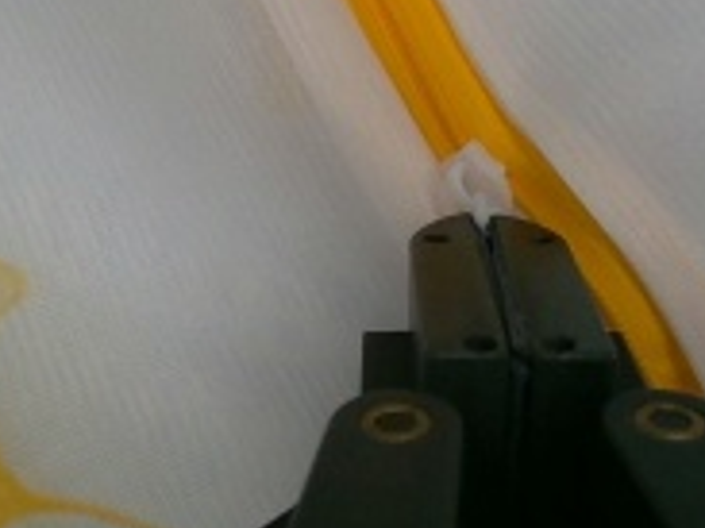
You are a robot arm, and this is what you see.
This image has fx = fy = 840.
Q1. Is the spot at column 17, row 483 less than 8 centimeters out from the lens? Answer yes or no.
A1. No

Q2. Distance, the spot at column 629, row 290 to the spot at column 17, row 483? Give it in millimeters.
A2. 89

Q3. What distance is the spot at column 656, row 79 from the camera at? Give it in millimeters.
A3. 130

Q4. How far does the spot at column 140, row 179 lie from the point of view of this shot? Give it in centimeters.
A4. 12.7

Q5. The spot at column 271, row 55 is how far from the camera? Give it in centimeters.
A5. 13.1

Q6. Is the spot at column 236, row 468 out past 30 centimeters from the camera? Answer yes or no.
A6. No

